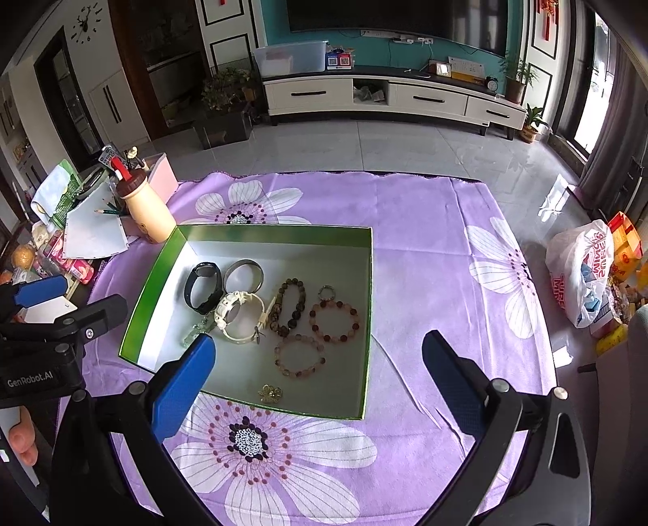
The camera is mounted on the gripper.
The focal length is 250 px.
<question>What's the depth to the gold brooch at <270, 393>?</question>
<answer>Close to 245 millimetres.</answer>
<question>I wonder if pixel <122, 300> is further away from the camera than pixel <134, 294>. (Y/N)</question>
<answer>N</answer>
<question>Determine the distance from pixel <134, 294> to the gold brooch at <270, 393>.</question>
<answer>Around 296 millimetres, point to point.</answer>
